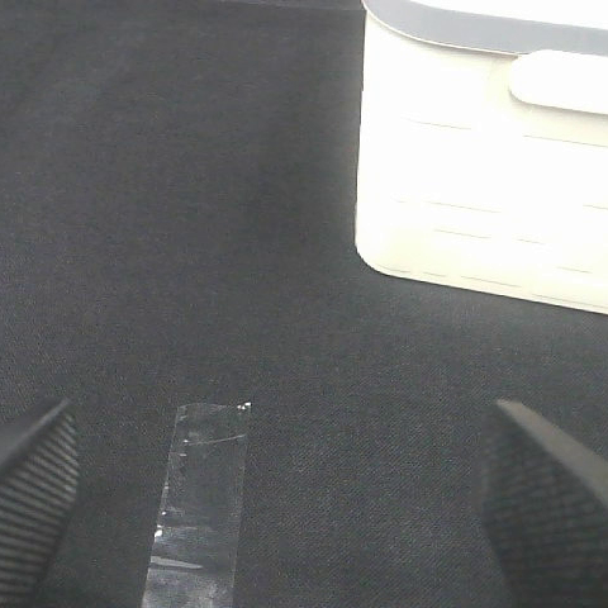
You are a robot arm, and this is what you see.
Gripper needs to go left or right to reach the white basket seen at x=519, y=189? -> Right.
The white basket seen at x=519, y=189 — how far ahead of the fingertips along the approach axis in inches? -> 9.9 inches.
